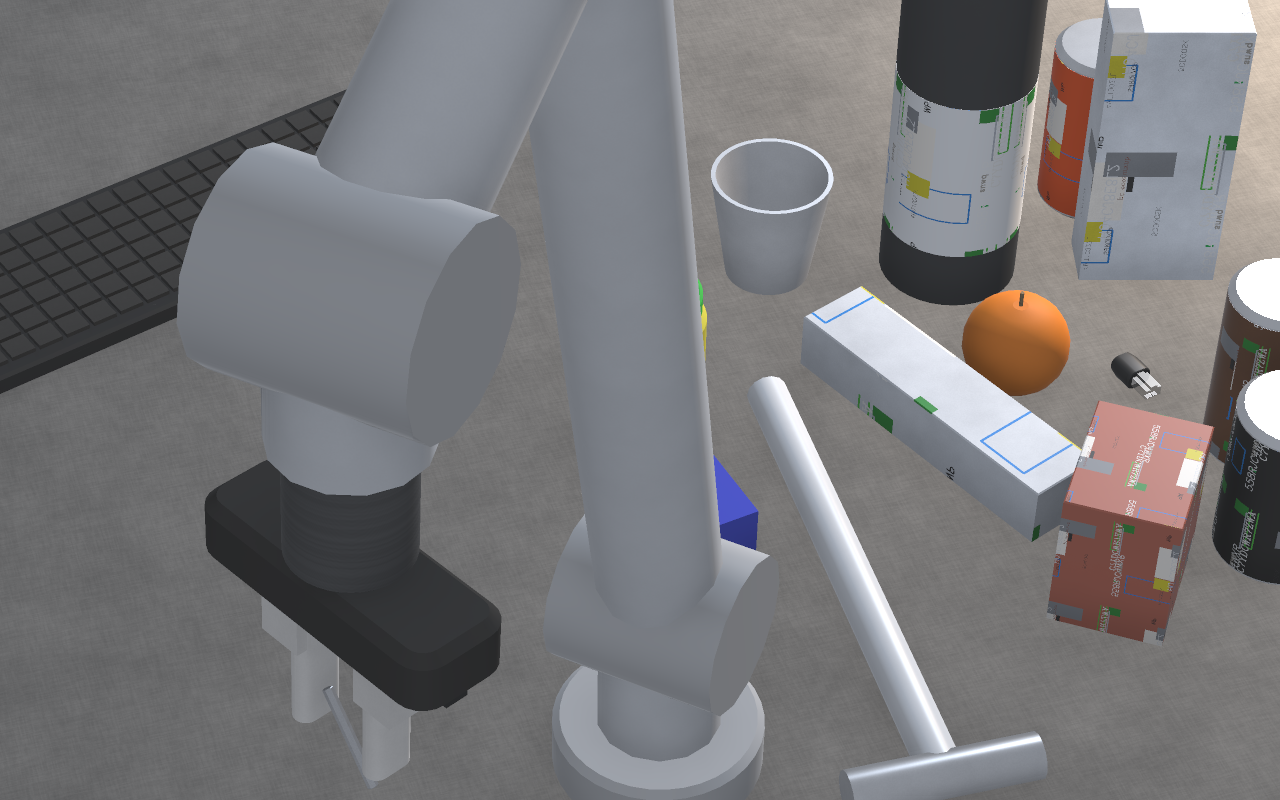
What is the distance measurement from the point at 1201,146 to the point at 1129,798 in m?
0.462

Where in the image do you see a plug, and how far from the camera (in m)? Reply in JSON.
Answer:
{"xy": [1135, 375], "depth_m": 1.981}

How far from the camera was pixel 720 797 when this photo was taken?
1.705 meters

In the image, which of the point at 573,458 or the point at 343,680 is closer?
the point at 343,680

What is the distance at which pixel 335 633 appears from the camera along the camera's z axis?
124.7cm

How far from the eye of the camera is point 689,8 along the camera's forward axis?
2.285 metres

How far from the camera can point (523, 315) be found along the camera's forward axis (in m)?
2.030

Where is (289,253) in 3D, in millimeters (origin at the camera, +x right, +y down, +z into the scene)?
(-125, -52, 1141)

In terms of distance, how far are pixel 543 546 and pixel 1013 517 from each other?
0.278 m

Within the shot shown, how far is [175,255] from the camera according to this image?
80.51 inches

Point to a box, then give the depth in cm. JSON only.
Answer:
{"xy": [1161, 138], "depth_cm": 199.0}

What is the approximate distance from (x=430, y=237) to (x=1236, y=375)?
0.865m

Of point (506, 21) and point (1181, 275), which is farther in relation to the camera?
point (1181, 275)

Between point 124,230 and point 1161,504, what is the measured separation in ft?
2.307

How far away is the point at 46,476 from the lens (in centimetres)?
191.2

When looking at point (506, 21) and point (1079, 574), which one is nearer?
point (506, 21)

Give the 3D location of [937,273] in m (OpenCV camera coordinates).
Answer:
(0.189, -0.080, 2.030)

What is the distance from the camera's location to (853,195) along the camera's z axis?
6.982 feet

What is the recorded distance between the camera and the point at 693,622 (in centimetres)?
162.4
